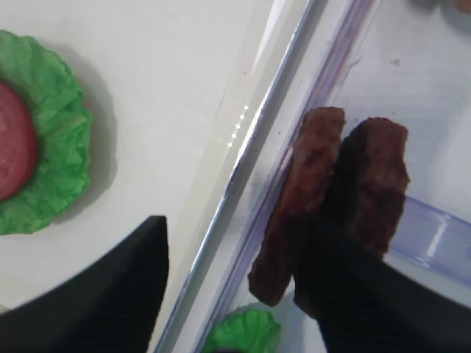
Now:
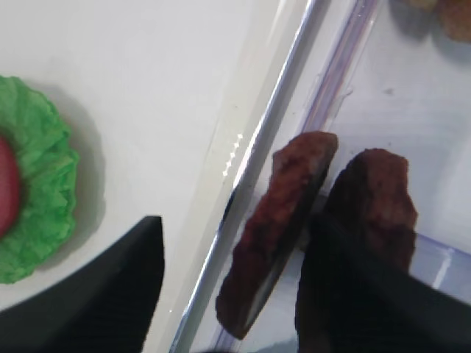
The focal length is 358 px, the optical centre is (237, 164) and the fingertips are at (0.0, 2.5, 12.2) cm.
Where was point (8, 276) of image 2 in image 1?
[26, 227]
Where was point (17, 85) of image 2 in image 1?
[31, 45]
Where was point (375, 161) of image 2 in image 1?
[376, 129]
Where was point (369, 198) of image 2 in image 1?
[366, 163]
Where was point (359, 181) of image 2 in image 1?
[359, 148]
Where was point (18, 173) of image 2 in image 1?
[34, 130]
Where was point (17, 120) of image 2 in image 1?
[31, 79]
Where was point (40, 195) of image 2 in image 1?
[56, 152]
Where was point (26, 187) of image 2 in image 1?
[42, 144]
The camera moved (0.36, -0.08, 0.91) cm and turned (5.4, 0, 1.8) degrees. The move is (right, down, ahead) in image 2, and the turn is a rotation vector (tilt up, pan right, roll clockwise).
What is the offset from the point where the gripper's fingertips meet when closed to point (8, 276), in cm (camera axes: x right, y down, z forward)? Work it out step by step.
Same point in image 1: (26, 227)
Lens distortion: small
Corrected for the turn = (26, 227) rotated by (-5.4, 0, -1.8) degrees = (24, 269)
Parallax in x = 24 - 8 = 16 px
Pixels from centre = 24 - 237 = -213 px
Depth = (focal length · move right - pixels from centre · move ahead) / parallax = (358 · 0.36 - (-213) · 0.91) / 16 = (128.88 - (-193.83)) / 16 = 322.71 / 16 = 20.2 cm
Right of the camera = (x - centre x) · depth / focal length = (8 - 237) · 20.2 / 358 = -12.9 cm
Down from the camera = (y - centre y) · depth / focal length = (276 - 164) · 20.2 / 358 = 6.3 cm
From the fingertips = (right, down, depth) - fingertips = (-12.9, 6.3, 20.2) - (0.0, 2.5, 12.2) = (-12.9, 3.8, 8.0) cm
Between the fingers? no
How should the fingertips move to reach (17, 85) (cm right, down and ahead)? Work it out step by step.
Same point in image 1: (31, 45)
Lens distortion: small
Corrected for the turn = (31, 45) rotated by (-5.4, 0, -1.8) degrees = (33, 88)
Parallax in x = 33 - 17 = 16 px
Pixels from centre = 33 - 237 = -204 px
Depth = (focal length · move right - pixels from centre · move ahead) / parallax = (358 · 0.36 - (-204) · 0.91) / 16 = (128.88 - (-185.64)) / 16 = 314.52 / 16 = 19.7 cm
Right of the camera = (x - centre x) · depth / focal length = (17 - 237) · 19.7 / 358 = -12.1 cm
Down from the camera = (y - centre y) · depth / focal length = (85 - 164) · 19.7 / 358 = -4.3 cm
From the fingertips = (right, down, depth) - fingertips = (-12.1, -4.3, 19.7) - (0.0, 2.5, 12.2) = (-12.1, -6.8, 7.5) cm
Between the fingers? no
